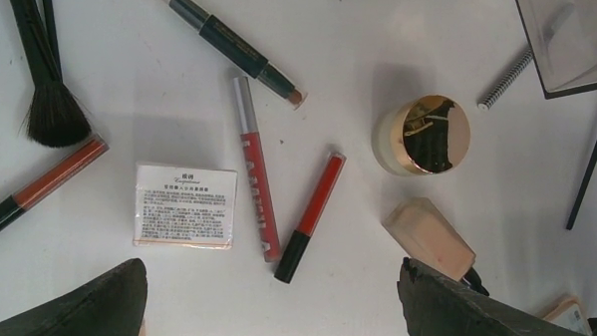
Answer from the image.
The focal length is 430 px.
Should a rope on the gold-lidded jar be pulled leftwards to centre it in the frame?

Yes.

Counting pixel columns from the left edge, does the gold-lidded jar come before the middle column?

No.

